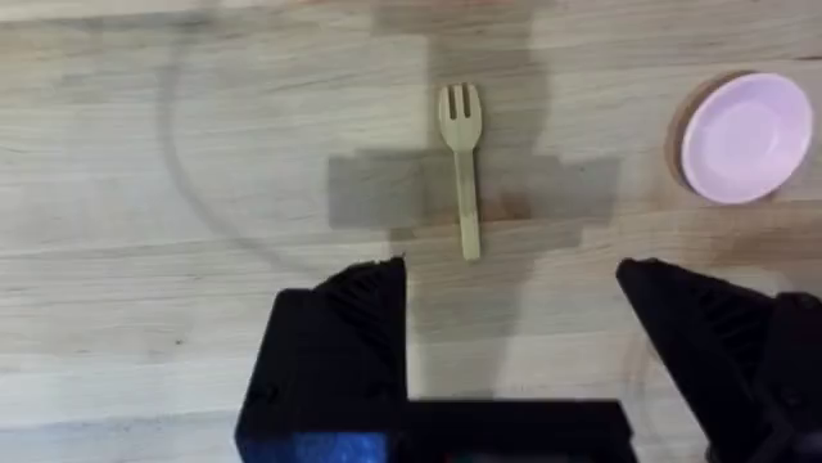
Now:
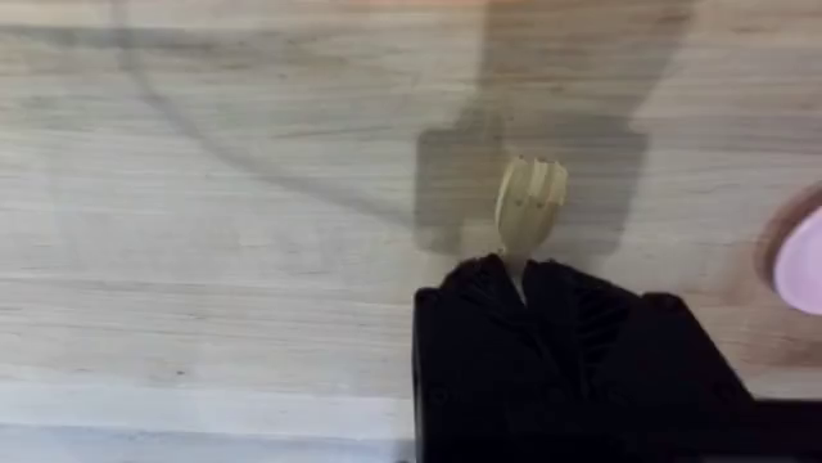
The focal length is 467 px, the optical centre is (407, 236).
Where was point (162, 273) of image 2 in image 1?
[167, 235]
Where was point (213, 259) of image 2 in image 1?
[213, 215]
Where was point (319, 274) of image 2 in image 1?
[306, 220]
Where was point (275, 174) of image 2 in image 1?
[264, 126]
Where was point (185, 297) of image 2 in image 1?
[187, 259]
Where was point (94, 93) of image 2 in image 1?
[115, 68]
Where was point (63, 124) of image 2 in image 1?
[87, 98]
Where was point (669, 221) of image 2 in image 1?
[590, 136]
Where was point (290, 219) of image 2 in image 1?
[279, 167]
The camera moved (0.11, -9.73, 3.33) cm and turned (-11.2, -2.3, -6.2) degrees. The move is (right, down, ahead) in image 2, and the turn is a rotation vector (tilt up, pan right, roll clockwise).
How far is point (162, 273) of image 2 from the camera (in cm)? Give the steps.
Match in image 1: (167, 235)
Lens distortion: small
With the camera's turn undone = (167, 235) rotated by (11.2, 2.3, 6.2) degrees = (191, 118)
Parallax in y = 118 − 273 = -155 px
Pixels from centre = 118 − 236 = -118 px
Depth = (focal length × move down − pixels from centre × move ahead) / parallax = (467 × (-9.73) − (-118) × 3.33) / (-155) = (-4543.91 − (-392.94)) / (-155) = -4150.97 / (-155) = 26.8 cm
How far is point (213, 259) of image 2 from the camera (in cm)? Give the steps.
Match in image 1: (213, 215)
Lens distortion: small
With the camera's turn undone = (213, 215) rotated by (11.2, 2.3, 6.2) degrees = (237, 102)
Parallax in y = 102 − 259 = -157 px
Pixels from centre = 102 − 236 = -134 px
Depth = (focal length × move down − pixels from centre × move ahead) / parallax = (467 × (-9.73) − (-134) × 3.33) / (-157) = (-4543.91 − (-446.22)) / (-157) = -4097.69 / (-157) = 26.1 cm
